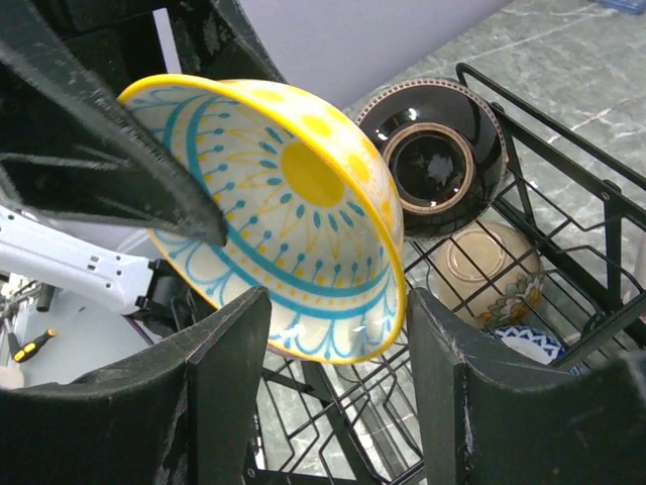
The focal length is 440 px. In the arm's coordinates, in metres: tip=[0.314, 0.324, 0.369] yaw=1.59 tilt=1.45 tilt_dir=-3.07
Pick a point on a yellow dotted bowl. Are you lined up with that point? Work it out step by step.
Yellow dotted bowl: at (280, 157)
Where the gripper would land if it went straight down: (366, 318)
Offset right in the picture ~ -0.016 m
Offset up in the picture ~ 0.051 m
Picture right, in the arm's axes = (cos(yaw), sin(yaw)) = (cos(1.59), sin(1.59)) = (-0.019, 1.000)
Picture up, in the arm's axes = (-sin(yaw), cos(yaw)) = (-1.000, -0.019)
Move = offset right * picture right + offset up * picture up = -0.016 * (-0.019, 1.000) + 0.051 * (-1.000, -0.019) = (-0.051, -0.017) m
New position = tip + move = (0.314, 0.324) + (-0.051, -0.017) = (0.263, 0.307) m
Length of the move = sqrt((-0.051)**2 + (-0.017)**2) = 0.054 m
Lined up (within 0.02 m)? 0.054 >= 0.02, so no
